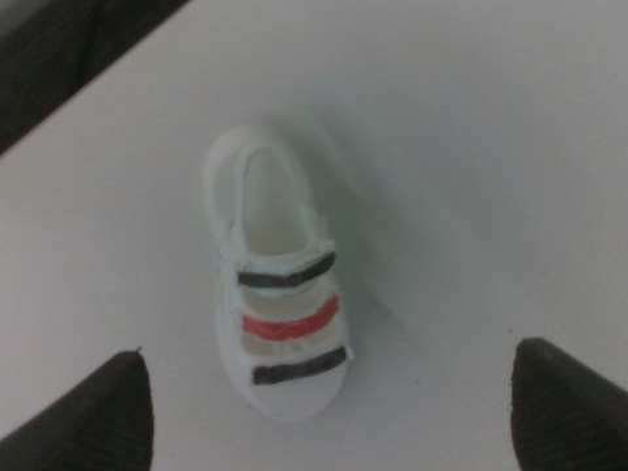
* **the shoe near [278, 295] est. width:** 5 cm
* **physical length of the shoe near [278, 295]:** 14 cm
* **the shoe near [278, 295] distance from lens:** 26 cm
